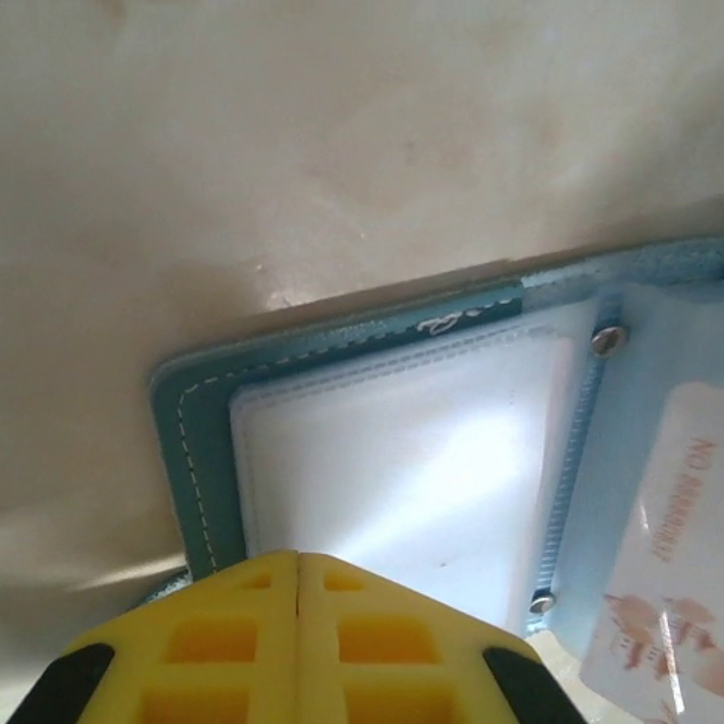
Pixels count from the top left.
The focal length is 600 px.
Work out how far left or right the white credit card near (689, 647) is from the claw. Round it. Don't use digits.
Seven centimetres to the right.
